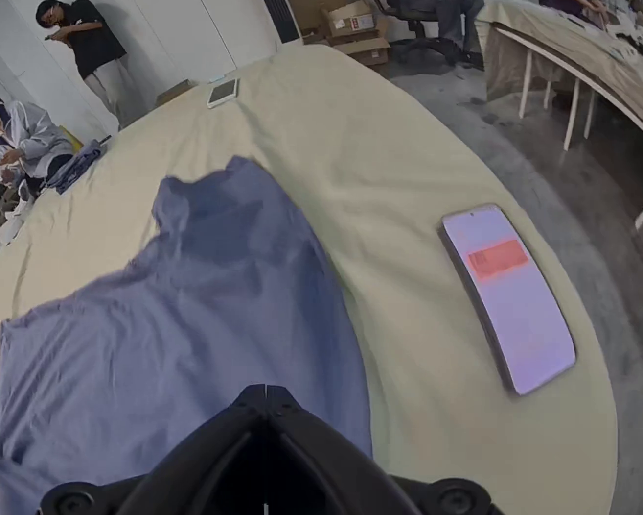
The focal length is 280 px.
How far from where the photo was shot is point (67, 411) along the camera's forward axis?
199 mm

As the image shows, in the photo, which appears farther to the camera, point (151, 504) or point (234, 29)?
point (234, 29)

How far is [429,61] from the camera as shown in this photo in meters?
1.582

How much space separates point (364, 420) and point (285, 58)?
85.3 cm

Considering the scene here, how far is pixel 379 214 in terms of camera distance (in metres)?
0.279

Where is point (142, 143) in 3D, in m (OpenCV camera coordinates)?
(-0.438, -0.301, 0.569)

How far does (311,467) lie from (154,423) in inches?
8.60

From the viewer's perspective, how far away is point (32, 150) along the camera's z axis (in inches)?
30.58

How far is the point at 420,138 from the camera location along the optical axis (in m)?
0.338

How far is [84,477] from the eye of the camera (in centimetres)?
15.3

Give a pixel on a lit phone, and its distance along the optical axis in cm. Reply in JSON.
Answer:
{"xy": [506, 296], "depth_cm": 20.2}

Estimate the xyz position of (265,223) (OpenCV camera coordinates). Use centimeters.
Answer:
(-5.9, -3.6, 29.2)

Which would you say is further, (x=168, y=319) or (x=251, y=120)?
(x=251, y=120)

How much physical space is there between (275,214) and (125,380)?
9.53 inches

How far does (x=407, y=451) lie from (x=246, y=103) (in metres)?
0.617

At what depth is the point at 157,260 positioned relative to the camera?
0.978ft

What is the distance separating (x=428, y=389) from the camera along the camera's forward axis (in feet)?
0.595

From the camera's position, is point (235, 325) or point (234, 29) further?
point (234, 29)
